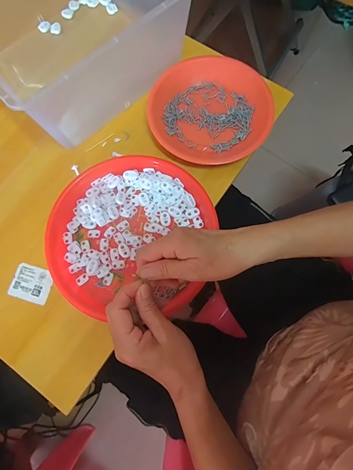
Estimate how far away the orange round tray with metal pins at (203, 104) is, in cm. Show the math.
Endpoints: (146, 110), (274, 110)
True span ≈ 20.9 cm
Span in pixels = 274 - 146 = 128 px
Focal length ≈ 290 px
Distance = focal length × true span / span in pixels = 290 × 20.9 / 128 = 47.4 cm
